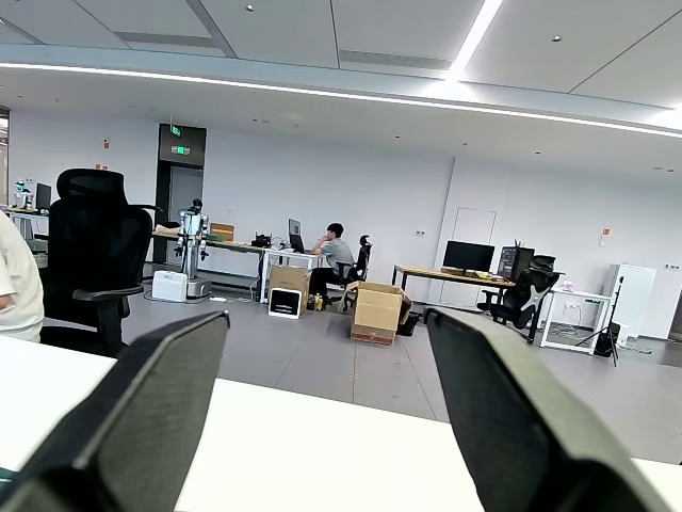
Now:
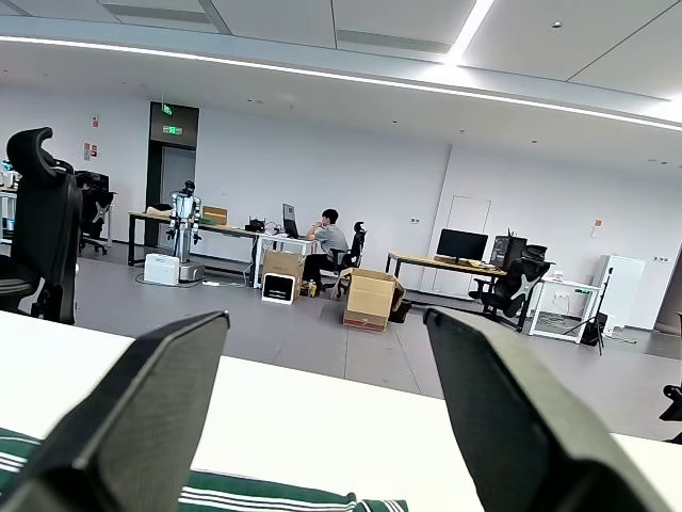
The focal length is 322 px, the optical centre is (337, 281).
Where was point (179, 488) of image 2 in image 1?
on the gripper
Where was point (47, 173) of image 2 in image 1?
moved
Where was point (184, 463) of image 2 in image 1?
on the gripper
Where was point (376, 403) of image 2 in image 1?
[387, 427]
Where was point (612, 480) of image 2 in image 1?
on the gripper
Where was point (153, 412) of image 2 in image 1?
on the gripper
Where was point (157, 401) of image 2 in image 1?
on the gripper
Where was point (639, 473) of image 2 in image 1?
on the gripper
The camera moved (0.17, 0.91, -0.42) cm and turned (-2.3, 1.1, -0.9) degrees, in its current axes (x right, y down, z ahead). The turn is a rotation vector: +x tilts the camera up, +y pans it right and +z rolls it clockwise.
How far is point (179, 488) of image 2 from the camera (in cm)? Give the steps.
Same point in image 1: it moves with the camera, so can't triangulate
Depth by eye ~ 7.3 cm
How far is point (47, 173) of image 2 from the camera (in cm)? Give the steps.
Same point in image 1: it moved, so can't triangulate
Depth by eye ~ 107.2 cm
